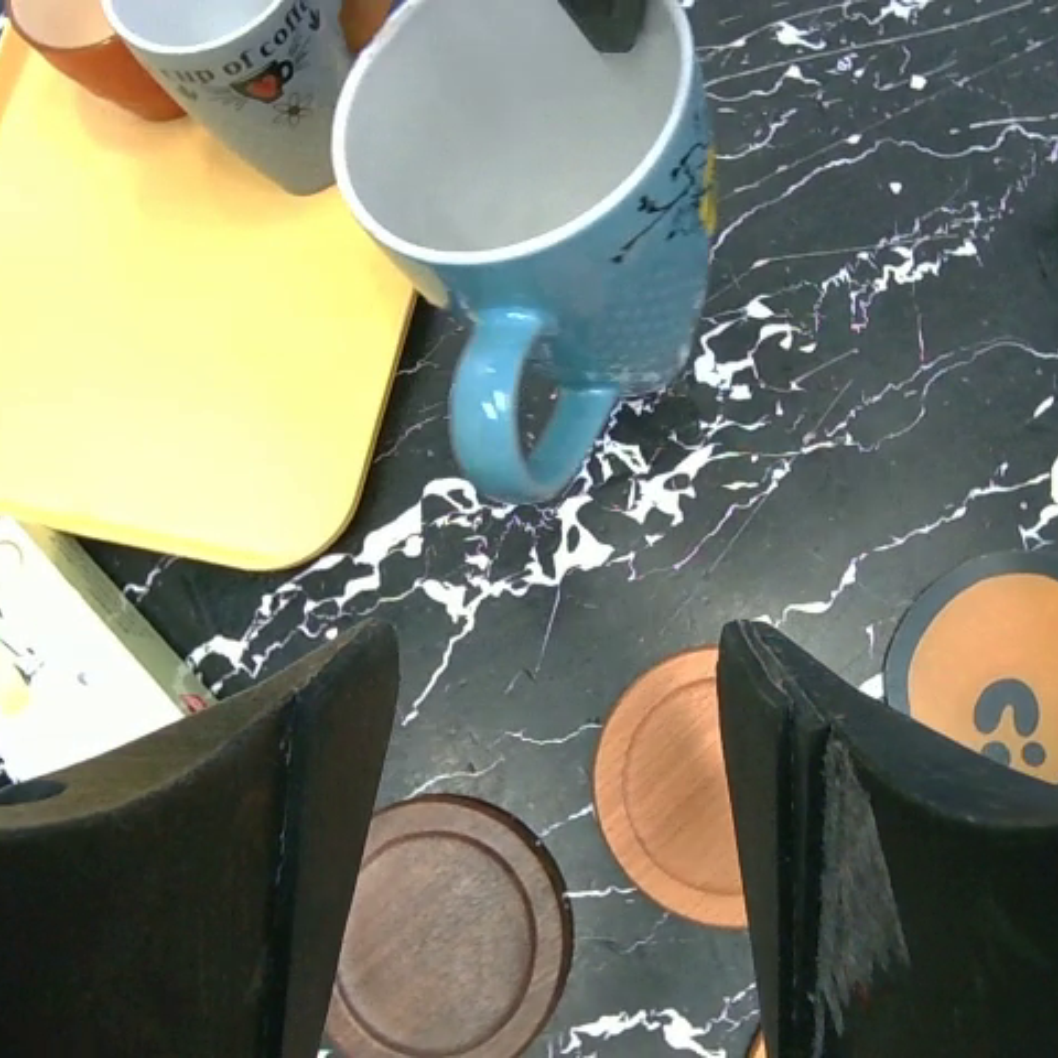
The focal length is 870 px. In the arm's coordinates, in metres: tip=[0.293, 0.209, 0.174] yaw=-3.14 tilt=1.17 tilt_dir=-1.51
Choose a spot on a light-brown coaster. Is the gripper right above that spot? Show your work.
Light-brown coaster: pixel (657, 776)
Going straight down, the gripper lands at: (619, 709)
Error right in the image: about 0.012 m
Error up in the image: about -0.022 m
Image right, in the arm's axes = (cos(yaw), sin(yaw)) = (cos(-3.14), sin(-3.14)) = (-1.000, -0.002)
Image up, in the arm's axes = (-sin(yaw), cos(yaw)) = (0.002, -1.000)
Move = error right * image right + error up * image up = 0.012 * (-1.000, -0.002) + (-0.022) * (0.002, -1.000) = (-0.012, 0.022) m
New position = tip + move = (0.293, 0.209) + (-0.012, 0.022) = (0.281, 0.231) m
Distance to move = sqrt((-0.012)^2 + 0.022^2) = 0.025 m
Lined up (within 0.02 m)? 0.025 >= 0.02, so no
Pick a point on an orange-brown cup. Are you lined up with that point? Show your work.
Orange-brown cup: pixel (109, 65)
Going straight down, the gripper lands at: (619, 709)
Error right in the image: about -0.191 m
Error up in the image: about 0.240 m
Image right, in the arm's axes = (cos(yaw), sin(yaw)) = (cos(-3.14), sin(-3.14)) = (-1.000, -0.002)
Image up, in the arm's axes = (-sin(yaw), cos(yaw)) = (0.002, -1.000)
Move = error right * image right + error up * image up = -0.191 * (-1.000, -0.002) + 0.240 * (0.002, -1.000) = (0.191, -0.240) m
New position = tip + move = (0.293, 0.209) + (0.191, -0.240) = (0.484, -0.031) m
Distance to move = sqrt(0.191^2 + (-0.240)^2) = 0.307 m
Lined up (within 0.02 m)? 0.307 >= 0.02, so no
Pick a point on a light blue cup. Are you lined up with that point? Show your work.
Light blue cup: pixel (530, 170)
Going straight down, the gripper lands at: (619, 709)
Error right in the image: about -0.016 m
Error up in the image: about 0.135 m
Image right, in the arm's axes = (cos(yaw), sin(yaw)) = (cos(-3.14), sin(-3.14)) = (-1.000, -0.002)
Image up, in the arm's axes = (-sin(yaw), cos(yaw)) = (0.002, -1.000)
Move = error right * image right + error up * image up = -0.016 * (-1.000, -0.002) + 0.135 * (0.002, -1.000) = (0.016, -0.135) m
New position = tip + move = (0.293, 0.209) + (0.016, -0.135) = (0.309, 0.074) m
Distance to move = sqrt(0.016^2 + (-0.135)^2) = 0.136 m
Lined up (within 0.02 m)? 0.136 >= 0.02, so no
